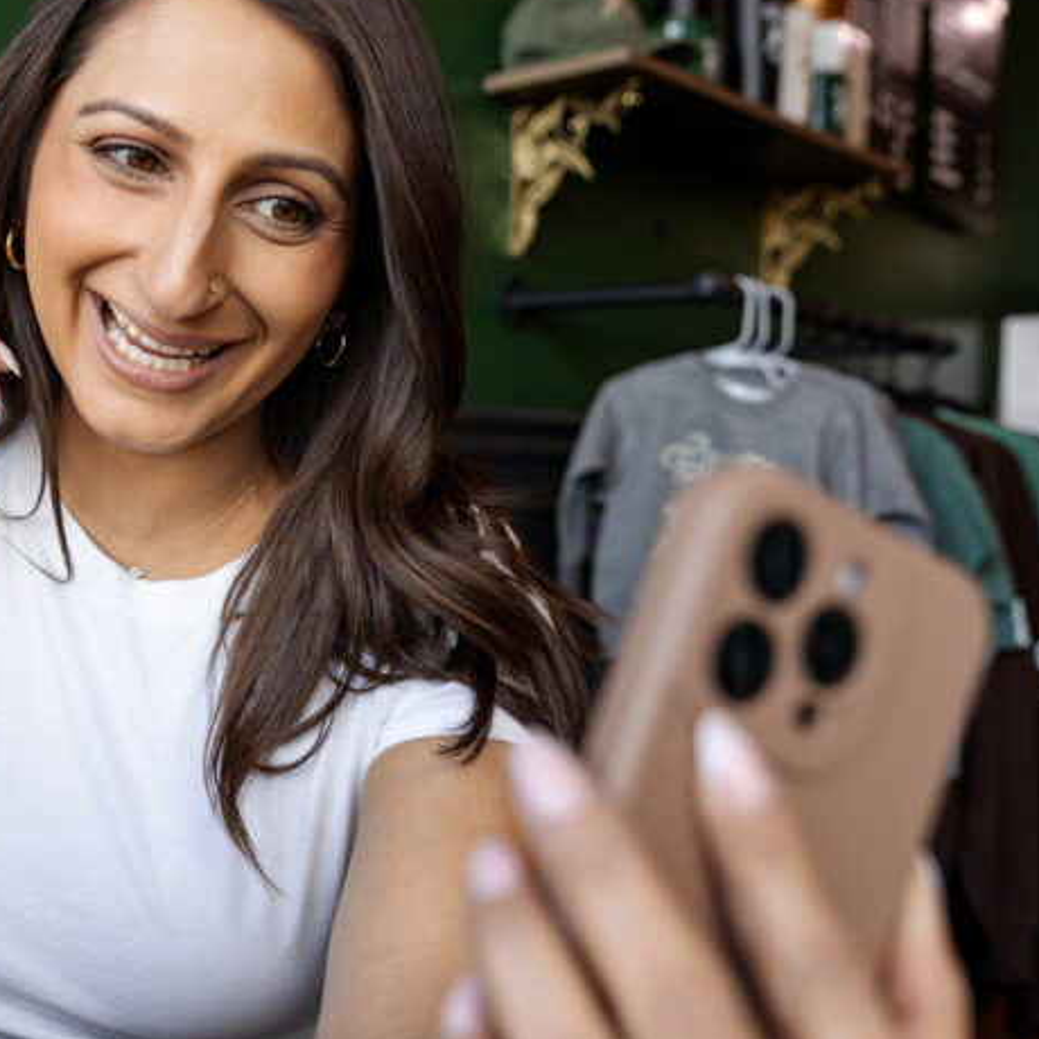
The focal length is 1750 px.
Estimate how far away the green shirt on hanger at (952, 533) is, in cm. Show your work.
Edges: (916, 416), (1009, 650)
Real size ≈ 39.1 cm
Size in pixels = √((1009 − 916)² + (650 − 416)²) = 252 px
Depth = focal length × real size / size in pixels = 1750 × 39.1 / 252 = 271.5 cm
